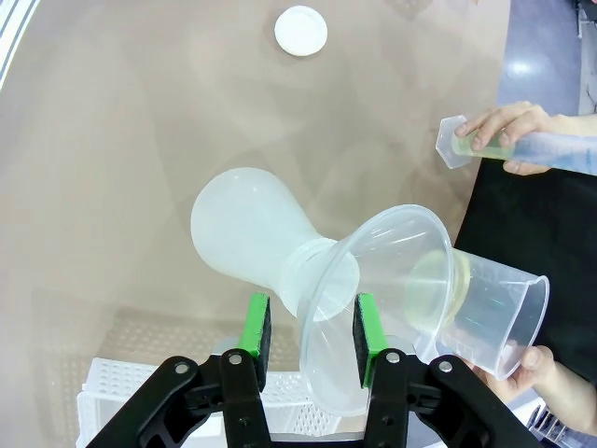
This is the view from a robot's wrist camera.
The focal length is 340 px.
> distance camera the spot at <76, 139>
About 25 centimetres.
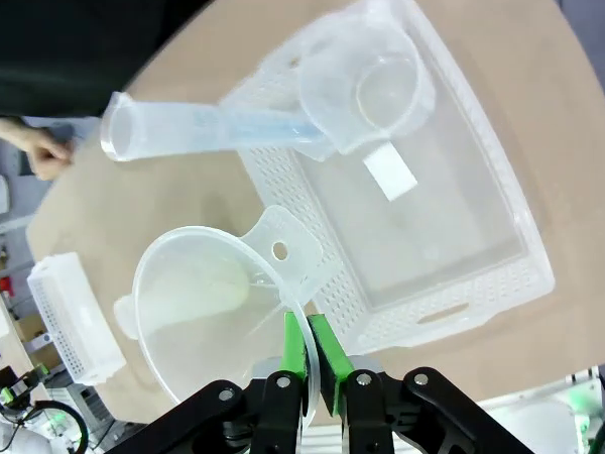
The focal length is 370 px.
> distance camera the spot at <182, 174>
About 49 centimetres.
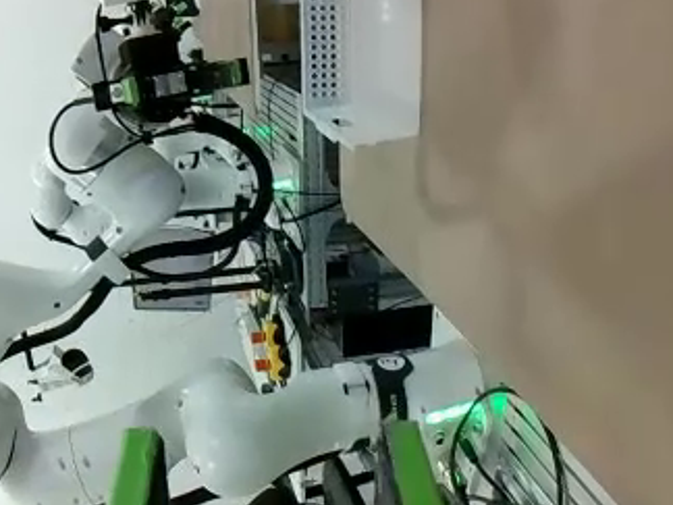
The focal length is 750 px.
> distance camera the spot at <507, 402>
About 91 centimetres.
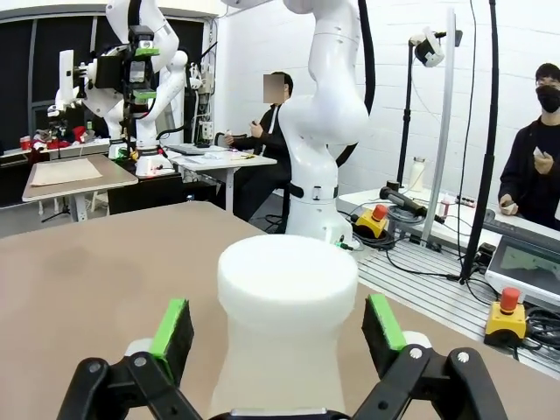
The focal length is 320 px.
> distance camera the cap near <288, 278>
About 10 centimetres.
